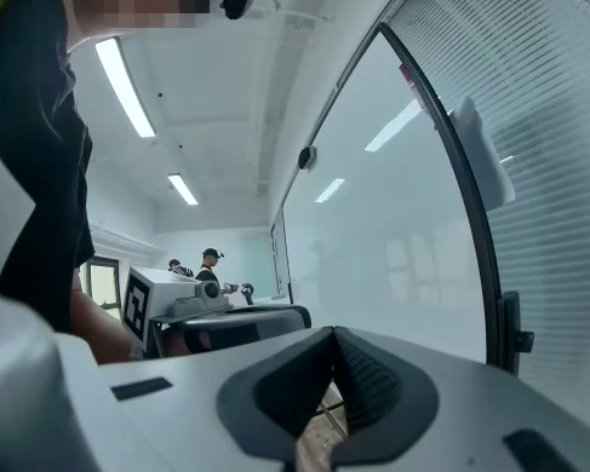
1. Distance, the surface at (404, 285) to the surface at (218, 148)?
~367.2 cm
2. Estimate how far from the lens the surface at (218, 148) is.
~313.1 cm
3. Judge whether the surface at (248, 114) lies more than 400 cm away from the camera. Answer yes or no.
no
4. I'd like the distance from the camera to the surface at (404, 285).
~29.1 cm
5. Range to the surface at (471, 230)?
~16.1 cm
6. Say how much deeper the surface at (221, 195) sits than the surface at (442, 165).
~466.5 cm
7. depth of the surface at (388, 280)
~33.5 cm
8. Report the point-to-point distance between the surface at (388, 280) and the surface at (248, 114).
~304.2 cm
